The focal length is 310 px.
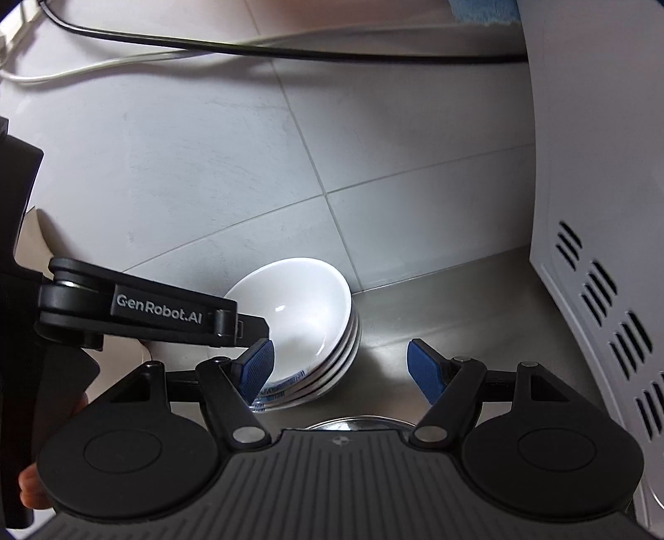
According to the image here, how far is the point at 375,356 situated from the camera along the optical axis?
26.3cm

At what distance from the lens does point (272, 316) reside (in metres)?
0.251

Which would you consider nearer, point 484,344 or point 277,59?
point 277,59

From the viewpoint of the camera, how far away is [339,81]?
17.1cm

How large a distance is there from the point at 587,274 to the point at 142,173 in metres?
0.330

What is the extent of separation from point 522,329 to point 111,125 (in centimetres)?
38.2

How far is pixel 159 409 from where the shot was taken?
0.061 m

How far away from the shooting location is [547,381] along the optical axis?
0.074 meters

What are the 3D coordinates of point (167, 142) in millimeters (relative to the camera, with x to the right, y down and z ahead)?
(-128, -103, 188)

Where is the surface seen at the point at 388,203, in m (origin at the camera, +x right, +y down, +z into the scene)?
(0.039, -0.061, 0.238)

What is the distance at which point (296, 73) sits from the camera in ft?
0.543

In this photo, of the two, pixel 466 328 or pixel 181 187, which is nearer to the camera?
pixel 181 187

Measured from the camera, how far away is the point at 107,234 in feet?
0.766

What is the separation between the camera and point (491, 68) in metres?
0.158

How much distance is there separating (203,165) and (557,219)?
25.6cm

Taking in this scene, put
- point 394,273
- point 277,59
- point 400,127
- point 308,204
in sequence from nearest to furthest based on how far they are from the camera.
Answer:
1. point 277,59
2. point 400,127
3. point 308,204
4. point 394,273

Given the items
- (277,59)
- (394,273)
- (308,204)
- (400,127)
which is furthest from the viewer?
(394,273)

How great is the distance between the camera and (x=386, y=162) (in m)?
0.213

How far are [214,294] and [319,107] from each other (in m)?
0.205

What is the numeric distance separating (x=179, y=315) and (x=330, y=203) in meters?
0.157

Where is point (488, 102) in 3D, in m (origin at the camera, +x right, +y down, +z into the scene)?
(0.108, -0.129, 0.178)

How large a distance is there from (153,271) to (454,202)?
28.8cm

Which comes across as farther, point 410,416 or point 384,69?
point 410,416
